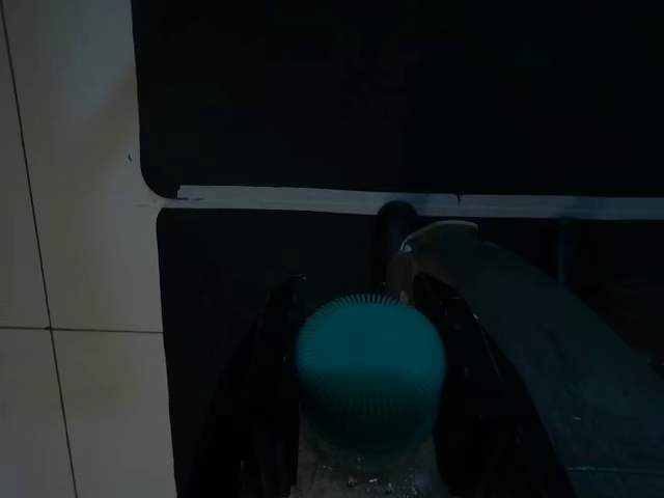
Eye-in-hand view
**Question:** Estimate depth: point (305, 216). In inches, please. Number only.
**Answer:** 23.6

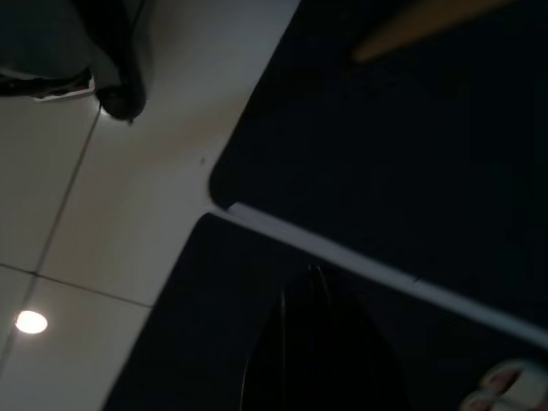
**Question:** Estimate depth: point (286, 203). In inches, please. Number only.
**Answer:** 26.8

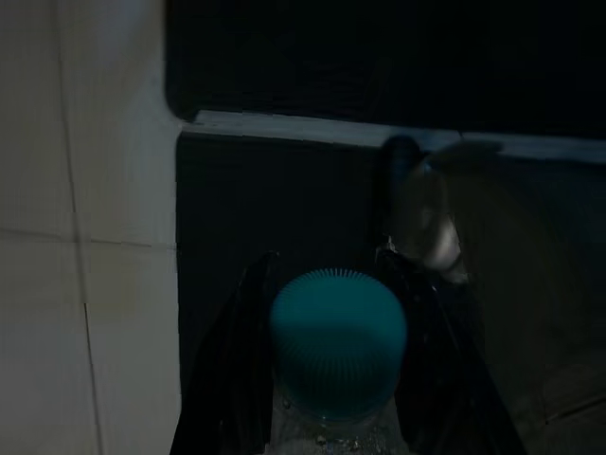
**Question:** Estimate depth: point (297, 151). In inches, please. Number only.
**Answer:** 22.7

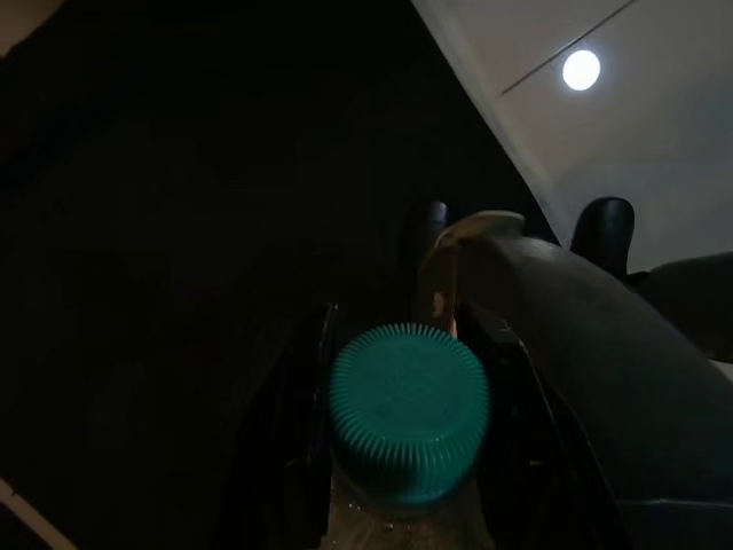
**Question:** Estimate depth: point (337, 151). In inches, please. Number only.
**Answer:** 23.6

